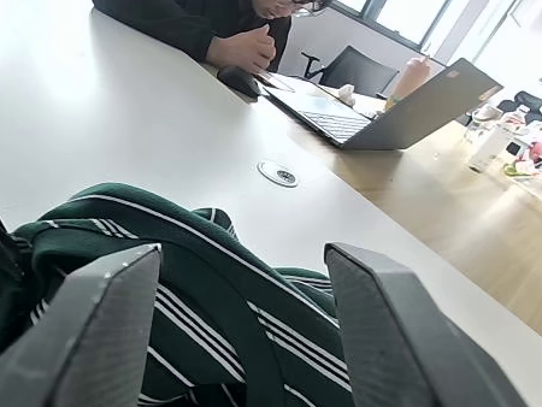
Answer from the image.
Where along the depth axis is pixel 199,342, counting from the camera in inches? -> 6.1
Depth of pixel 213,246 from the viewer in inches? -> 6.8
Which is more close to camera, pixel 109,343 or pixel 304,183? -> pixel 109,343
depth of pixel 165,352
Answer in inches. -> 5.9
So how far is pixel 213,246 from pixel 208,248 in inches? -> 0.1
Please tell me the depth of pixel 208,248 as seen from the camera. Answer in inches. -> 6.8
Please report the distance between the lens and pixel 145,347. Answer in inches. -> 3.4
